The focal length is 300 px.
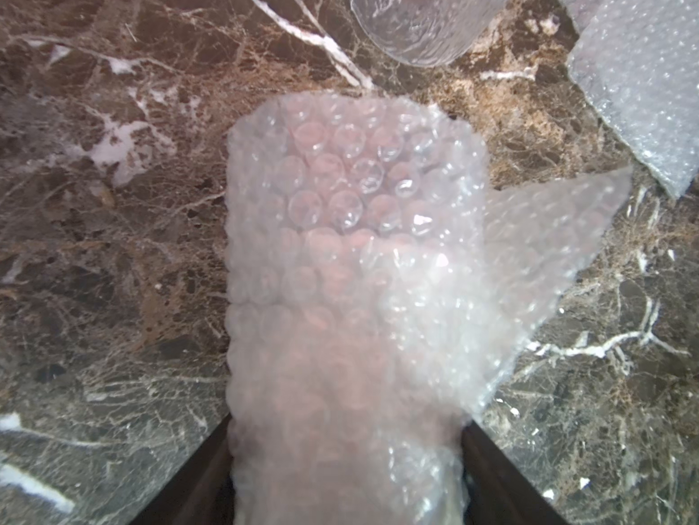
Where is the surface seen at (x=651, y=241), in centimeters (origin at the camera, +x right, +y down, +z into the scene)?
(21.6, -1.4, 22.0)

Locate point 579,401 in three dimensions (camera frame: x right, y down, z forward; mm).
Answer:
(148, 83, 199)

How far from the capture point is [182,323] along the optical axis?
137 millimetres

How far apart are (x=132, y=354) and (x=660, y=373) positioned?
1.079ft

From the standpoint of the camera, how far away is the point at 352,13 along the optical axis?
162 millimetres

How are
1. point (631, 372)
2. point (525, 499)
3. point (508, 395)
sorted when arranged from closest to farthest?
1. point (525, 499)
2. point (508, 395)
3. point (631, 372)

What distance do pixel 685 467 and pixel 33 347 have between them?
0.398m

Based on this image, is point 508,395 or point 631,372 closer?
point 508,395

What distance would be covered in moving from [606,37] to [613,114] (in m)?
0.047

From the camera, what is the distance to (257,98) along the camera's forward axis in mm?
147

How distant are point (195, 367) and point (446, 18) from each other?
0.224 metres

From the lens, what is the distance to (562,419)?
0.195 metres

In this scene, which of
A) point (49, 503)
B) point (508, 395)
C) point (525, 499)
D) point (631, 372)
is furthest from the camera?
point (631, 372)

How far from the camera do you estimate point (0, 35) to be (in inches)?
4.72

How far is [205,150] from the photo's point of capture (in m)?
0.141

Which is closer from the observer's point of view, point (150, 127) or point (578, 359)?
point (150, 127)

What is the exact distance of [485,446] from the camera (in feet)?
0.258

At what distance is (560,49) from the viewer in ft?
0.657

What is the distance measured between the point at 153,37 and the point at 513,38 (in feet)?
0.675

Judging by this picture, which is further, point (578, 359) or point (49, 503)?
point (578, 359)

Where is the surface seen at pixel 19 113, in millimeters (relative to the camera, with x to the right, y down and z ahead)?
(-138, -58, 122)

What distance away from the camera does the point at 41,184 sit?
0.123 meters

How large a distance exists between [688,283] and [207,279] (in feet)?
1.088
